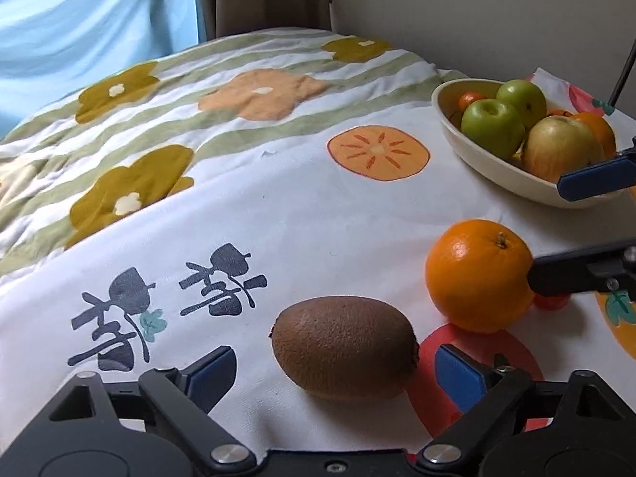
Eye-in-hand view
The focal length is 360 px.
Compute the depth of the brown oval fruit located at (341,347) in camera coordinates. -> ~13.3 cm
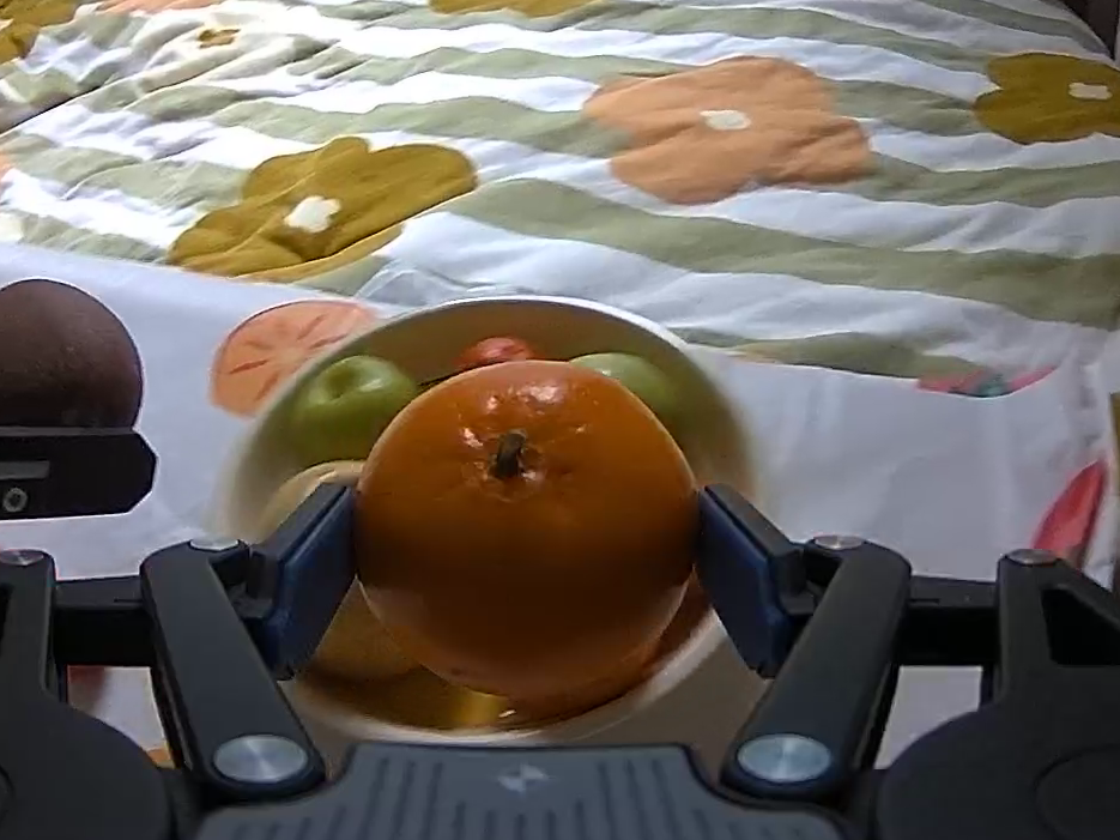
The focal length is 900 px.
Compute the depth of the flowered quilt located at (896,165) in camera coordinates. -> ~78.3 cm
